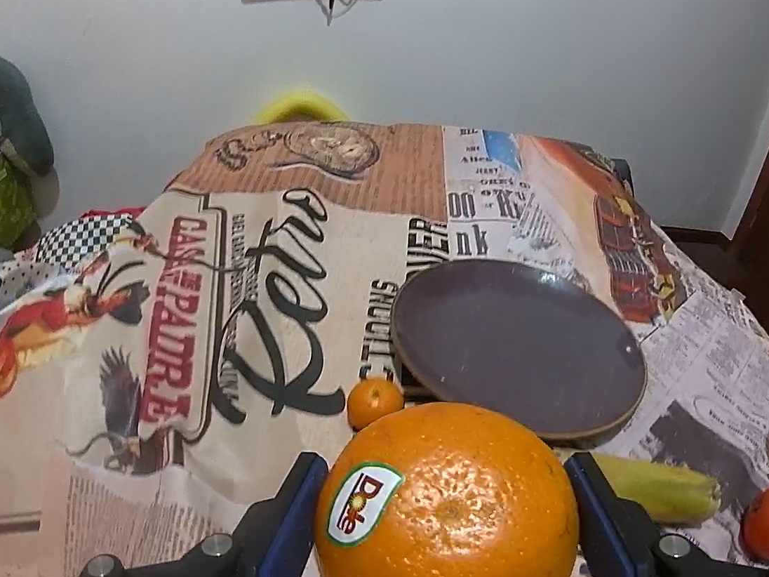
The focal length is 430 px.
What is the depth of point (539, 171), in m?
0.557
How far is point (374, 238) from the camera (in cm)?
41.1
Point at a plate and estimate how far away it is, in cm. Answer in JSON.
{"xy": [616, 415], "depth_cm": 26.7}
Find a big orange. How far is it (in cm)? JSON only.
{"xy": [447, 531], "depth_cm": 8.4}
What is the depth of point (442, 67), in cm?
114.1
